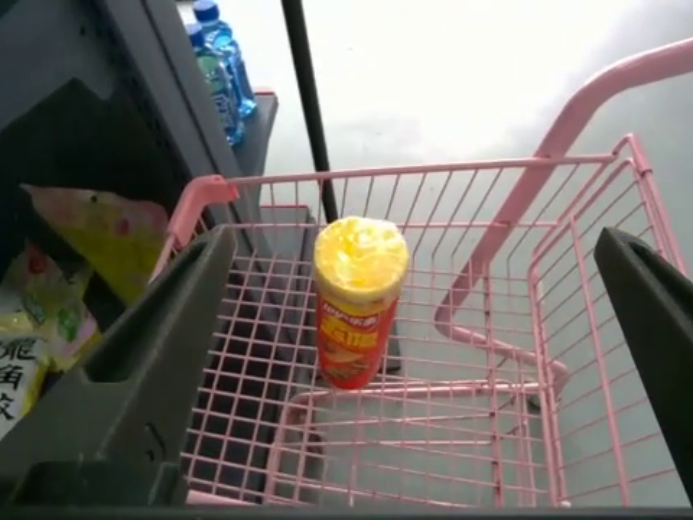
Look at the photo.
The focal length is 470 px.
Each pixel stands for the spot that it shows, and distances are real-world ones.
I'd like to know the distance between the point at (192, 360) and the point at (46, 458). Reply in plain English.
Straight line: 1.4 inches.
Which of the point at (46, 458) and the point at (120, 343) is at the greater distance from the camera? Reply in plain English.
I'd go with the point at (120, 343).
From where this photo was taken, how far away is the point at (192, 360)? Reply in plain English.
I'd say 3.9 inches.
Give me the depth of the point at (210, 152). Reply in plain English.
Somewhere near 20.6 inches.
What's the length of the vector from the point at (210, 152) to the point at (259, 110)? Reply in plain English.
I get 11.4 inches.
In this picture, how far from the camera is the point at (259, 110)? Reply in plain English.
Approximately 30.8 inches.
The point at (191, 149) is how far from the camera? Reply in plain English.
It's 18.9 inches away.
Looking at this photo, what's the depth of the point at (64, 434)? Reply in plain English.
About 2.7 inches from the camera.
